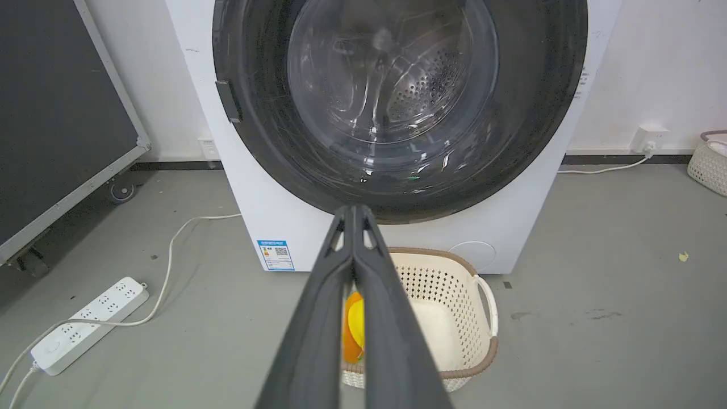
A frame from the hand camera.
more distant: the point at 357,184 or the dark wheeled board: dark wheeled board
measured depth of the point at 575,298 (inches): 25.3
